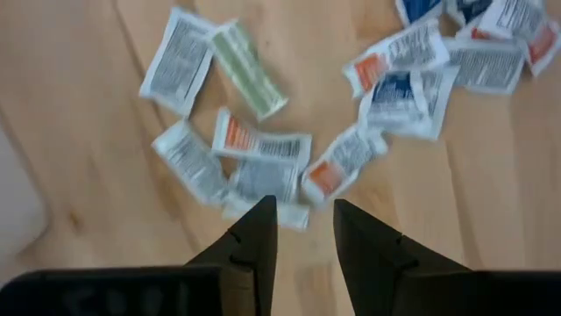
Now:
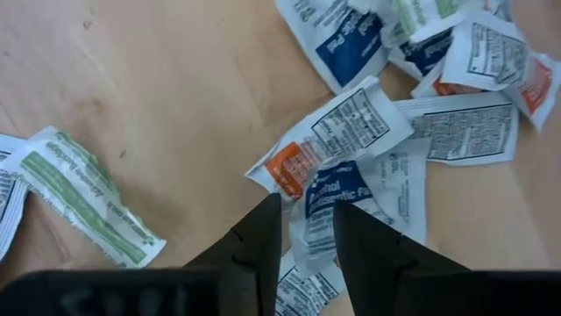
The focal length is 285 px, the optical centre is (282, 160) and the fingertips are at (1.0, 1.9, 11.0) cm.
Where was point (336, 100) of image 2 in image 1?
[406, 30]
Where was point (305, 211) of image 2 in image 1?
[372, 98]
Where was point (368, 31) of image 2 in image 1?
out of view
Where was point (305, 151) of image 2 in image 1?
[380, 60]
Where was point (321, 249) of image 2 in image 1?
[374, 126]
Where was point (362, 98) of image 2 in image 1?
[424, 32]
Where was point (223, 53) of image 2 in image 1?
out of view
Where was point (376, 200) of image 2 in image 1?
[415, 100]
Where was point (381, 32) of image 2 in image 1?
out of view
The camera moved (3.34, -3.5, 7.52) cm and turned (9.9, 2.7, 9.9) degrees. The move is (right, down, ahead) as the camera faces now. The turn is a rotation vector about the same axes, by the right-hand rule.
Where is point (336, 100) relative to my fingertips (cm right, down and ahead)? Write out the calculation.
Match in image 1: (406, 30)
Lens distortion: small
Without the rotation = (406, 30) rotated by (-9.9, -2.7, -9.9) degrees = (365, 71)
Disparity in x = 365 - 336 = 29 px
Pixels from centre = 365 - 282 = 83 px
Depth = (focal length · move right - pixels from centre · move ahead) / disparity = (285 · 3.34 - 83 · 7.52) / 29 = (951.9 - 624.16) / 29 = 327.74 / 29 = 11.3 cm
Right of the camera = (x - centre x) · depth / focal length = (336 - 282) · 11.3 / 285 = 2.1 cm
Down from the camera = (y - centre y) · depth / focal length = (100 - 160) · 11.3 / 285 = -2.4 cm
Offset = (right, down, depth) - fingertips = (2.1, -2.4, 11.3) - (1.0, 1.9, 11.0) = (1.1, -4.3, 0.3) cm
Between the fingers? no
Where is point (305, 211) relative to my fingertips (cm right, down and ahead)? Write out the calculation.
Match in image 1: (372, 98)
Lens distortion: small
Without the rotation = (372, 98) rotated by (-9.9, -2.7, -9.9) degrees = (348, 136)
Disparity in y = 136 - 211 = -75 px
Pixels from centre = 136 - 160 = -24 px
Depth = (focal length · move down - pixels from centre · move ahead) / disparity = (285 · (-3.5) - (-24) · 7.52) / (-75) = (-997.5 - (-180.48)) / (-75) = -817.02 / (-75) = 10.9 cm
Right of the camera = (x - centre x) · depth / focal length = (305 - 282) · 10.9 / 285 = 0.9 cm
Down from the camera = (y - centre y) · depth / focal length = (211 - 160) · 10.9 / 285 = 2.0 cm
Offset = (right, down, depth) - fingertips = (0.9, 2.0, 10.9) - (1.0, 1.9, 11.0) = (-0.1, 0.1, -0.1) cm
Between the fingers? yes
